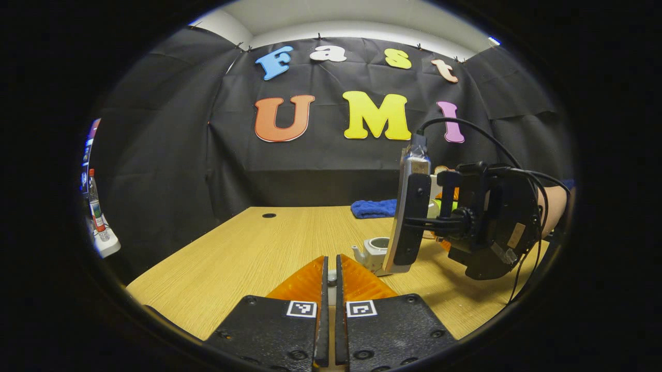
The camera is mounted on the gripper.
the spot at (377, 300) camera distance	66 mm.
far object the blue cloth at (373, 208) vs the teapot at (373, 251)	The blue cloth.
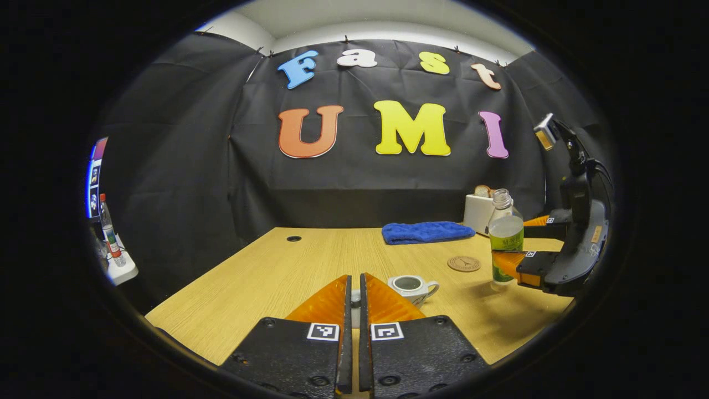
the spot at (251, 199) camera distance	725 mm.
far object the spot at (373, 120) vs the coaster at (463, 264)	The spot at (373, 120).
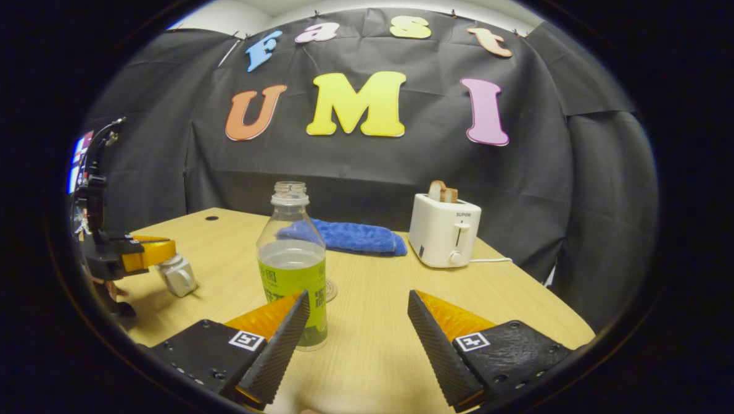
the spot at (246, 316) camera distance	86 mm.
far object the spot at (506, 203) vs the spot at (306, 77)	The spot at (306, 77).
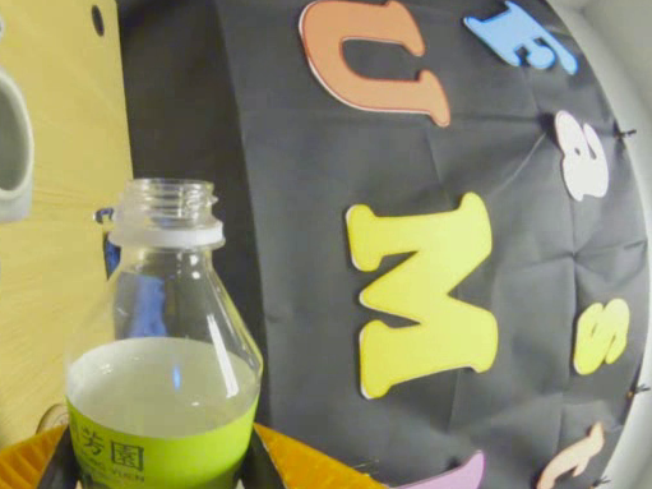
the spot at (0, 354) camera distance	146 mm.
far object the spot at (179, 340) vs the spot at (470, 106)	The spot at (470, 106).
